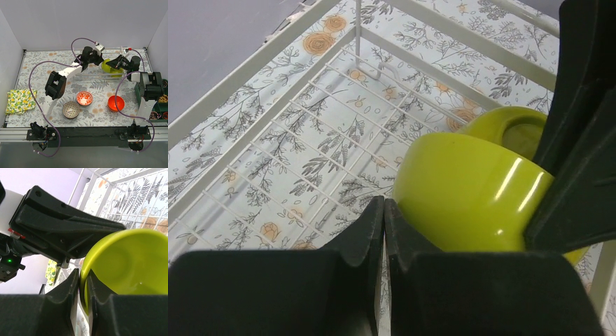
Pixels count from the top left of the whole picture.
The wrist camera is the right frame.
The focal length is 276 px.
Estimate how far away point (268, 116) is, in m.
0.235
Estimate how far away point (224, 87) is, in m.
0.182
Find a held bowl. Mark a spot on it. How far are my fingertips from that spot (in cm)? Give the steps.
Where the fingertips would meet: at (383, 203), depth ≈ 14.9 cm
Held bowl: at (469, 203), depth ≈ 12.3 cm
Ahead = object depth − fingertip depth = 12.3 − 14.9 = -2.6 cm
Right of the fingertips ≈ 3.9 cm
Down from the fingertips ≈ -0.3 cm
Total distance = √(ahead² + right² + down²) = √((-2.6)² + 3.9² + (-0.3)²) = 4.7 cm
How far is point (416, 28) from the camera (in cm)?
36.5
